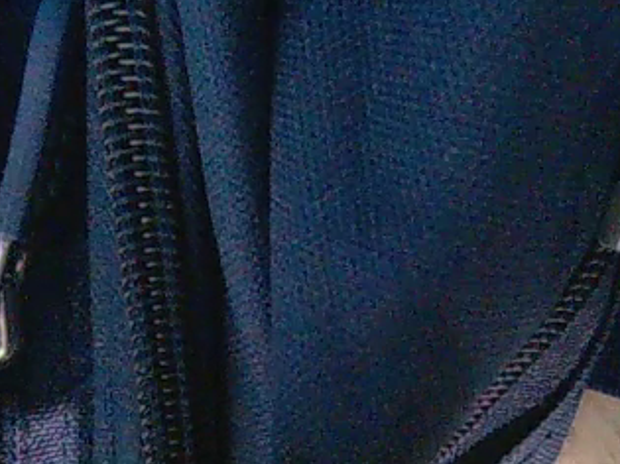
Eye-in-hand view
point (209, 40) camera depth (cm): 7.9
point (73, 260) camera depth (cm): 10.5
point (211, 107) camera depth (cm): 8.1
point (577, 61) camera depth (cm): 7.1
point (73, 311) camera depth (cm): 10.7
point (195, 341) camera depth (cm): 9.5
